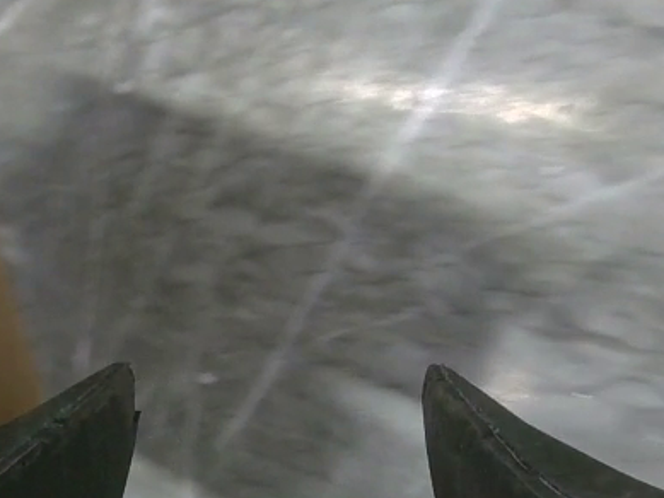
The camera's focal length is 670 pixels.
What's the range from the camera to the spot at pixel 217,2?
Depth: 11.3 in.
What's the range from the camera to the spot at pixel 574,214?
Depth: 8.5 in.
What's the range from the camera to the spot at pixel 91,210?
Depth: 13.3 in.
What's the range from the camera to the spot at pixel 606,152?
Depth: 8.3 in.
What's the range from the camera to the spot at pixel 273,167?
Depth: 10.9 in.
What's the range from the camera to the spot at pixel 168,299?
Depth: 12.2 in.
